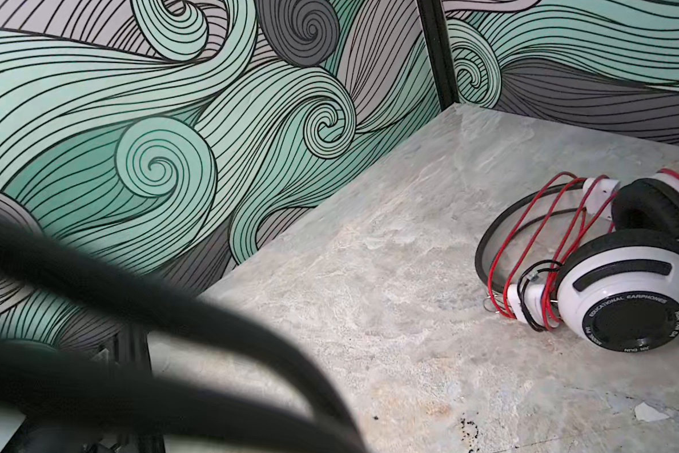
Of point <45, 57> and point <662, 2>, point <45, 57> is higher.
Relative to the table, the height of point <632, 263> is 3.7 inches.
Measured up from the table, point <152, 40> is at 12.6 inches.
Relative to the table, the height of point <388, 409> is 0.0 inches.
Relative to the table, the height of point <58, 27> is 14.9 inches.
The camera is 13.9 inches above the table.
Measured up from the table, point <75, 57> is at 13.6 inches.
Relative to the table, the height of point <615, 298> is 3.1 inches.
